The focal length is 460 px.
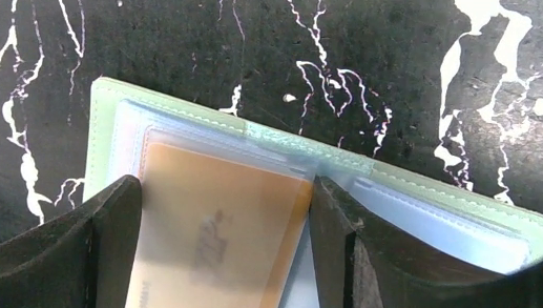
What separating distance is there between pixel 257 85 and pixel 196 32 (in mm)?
27

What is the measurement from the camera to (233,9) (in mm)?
143

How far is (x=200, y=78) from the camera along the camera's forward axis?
15.4 centimetres

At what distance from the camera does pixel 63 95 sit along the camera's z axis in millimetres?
172

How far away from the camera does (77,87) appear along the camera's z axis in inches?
6.68

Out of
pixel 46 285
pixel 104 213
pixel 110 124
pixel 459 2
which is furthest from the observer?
pixel 110 124

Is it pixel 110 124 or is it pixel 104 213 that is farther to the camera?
pixel 110 124

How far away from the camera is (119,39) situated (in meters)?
0.158

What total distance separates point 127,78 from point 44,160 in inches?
2.27

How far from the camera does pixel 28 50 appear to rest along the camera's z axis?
170mm

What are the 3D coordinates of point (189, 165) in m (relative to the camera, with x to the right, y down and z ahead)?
(-0.027, 0.004, 0.150)

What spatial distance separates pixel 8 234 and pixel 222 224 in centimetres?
12.0

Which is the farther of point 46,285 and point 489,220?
point 489,220

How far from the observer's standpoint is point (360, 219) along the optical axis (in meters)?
0.104

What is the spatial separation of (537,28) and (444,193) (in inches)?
2.07

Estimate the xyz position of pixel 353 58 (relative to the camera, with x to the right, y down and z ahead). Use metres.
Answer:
(0.025, -0.029, 0.138)

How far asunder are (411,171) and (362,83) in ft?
0.103

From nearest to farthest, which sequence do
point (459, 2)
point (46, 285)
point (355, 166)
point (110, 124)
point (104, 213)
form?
1. point (46, 285)
2. point (104, 213)
3. point (459, 2)
4. point (355, 166)
5. point (110, 124)

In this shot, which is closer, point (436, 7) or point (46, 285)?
point (46, 285)

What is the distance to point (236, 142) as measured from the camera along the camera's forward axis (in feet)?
0.492

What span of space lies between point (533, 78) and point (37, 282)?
129 mm

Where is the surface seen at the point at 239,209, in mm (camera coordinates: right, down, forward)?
(-11, 18, 151)

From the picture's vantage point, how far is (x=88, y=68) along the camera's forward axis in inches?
6.52
